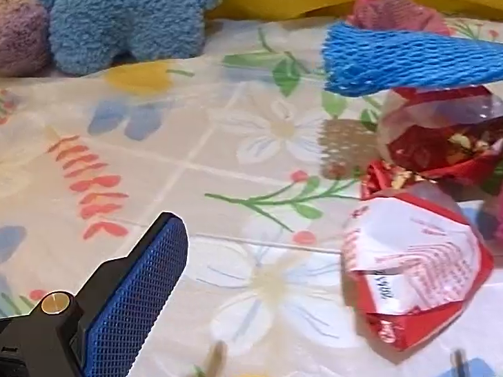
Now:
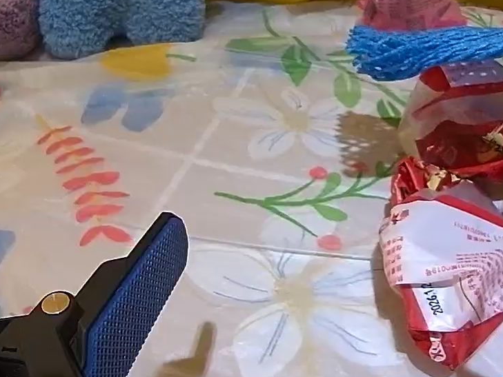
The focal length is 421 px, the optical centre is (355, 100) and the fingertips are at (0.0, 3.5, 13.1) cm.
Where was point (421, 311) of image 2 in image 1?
[372, 295]
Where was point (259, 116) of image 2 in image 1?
[249, 125]
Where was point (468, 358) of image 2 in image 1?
[419, 342]
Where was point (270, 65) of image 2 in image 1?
[261, 78]
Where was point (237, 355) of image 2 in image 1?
[213, 333]
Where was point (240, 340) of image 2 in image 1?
[216, 320]
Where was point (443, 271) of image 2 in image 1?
[391, 259]
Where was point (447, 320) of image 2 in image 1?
[395, 305]
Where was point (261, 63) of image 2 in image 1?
[253, 76]
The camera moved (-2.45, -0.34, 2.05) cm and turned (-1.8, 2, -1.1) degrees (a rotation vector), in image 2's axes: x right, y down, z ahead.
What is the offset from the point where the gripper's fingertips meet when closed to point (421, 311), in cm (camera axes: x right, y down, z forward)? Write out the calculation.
Match in image 1: (372, 295)
Lens distortion: too large to triangulate
Depth ~ 13.8 cm
Right of the camera ~ 2.4 cm
Down from the camera ~ 7.7 cm
From the fingertips = (right, down, depth) - fingertips = (2.4, 7.7, 13.8) - (0.0, 3.5, 13.1) = (2.4, 4.2, 0.7) cm
Between the fingers? no
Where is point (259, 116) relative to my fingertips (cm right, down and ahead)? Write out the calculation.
Match in image 1: (249, 125)
Lens distortion: small
With the camera's turn undone = (249, 125) rotated by (1.8, -2, 1.1) degrees = (233, 110)
Disparity in x = 233 - 259 = -26 px
Pixels from centre = 233 - 355 = -122 px
Depth = (focal length * move right - pixels from centre * move ahead) / disparity = (421 * (-2.45) - (-122) * 2.05) / (-26) = (-1031.45 - (-250.1)) / (-26) = -781.35 / (-26) = 30.1 cm
Right of the camera ~ -7.0 cm
Down from the camera ~ 1.1 cm
From the fingertips = (right, down, depth) - fingertips = (-7.0, 1.1, 30.1) - (0.0, 3.5, 13.1) = (-7.0, -2.4, 17.0) cm
Between the fingers? no
